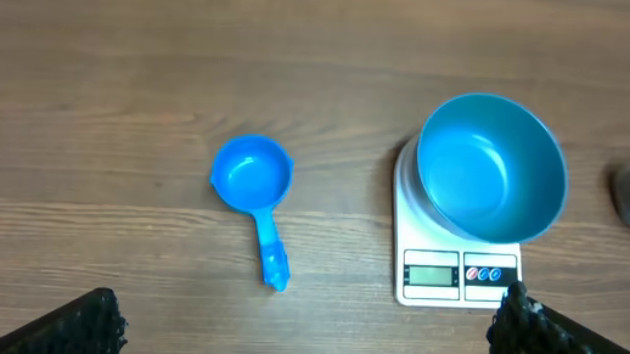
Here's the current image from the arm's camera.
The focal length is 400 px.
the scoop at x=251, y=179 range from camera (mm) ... 478
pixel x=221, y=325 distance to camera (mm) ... 429
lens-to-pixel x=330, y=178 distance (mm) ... 496
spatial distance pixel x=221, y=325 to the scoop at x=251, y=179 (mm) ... 167
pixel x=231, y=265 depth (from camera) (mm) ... 448
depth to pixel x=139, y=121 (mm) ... 484
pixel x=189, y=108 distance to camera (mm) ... 498
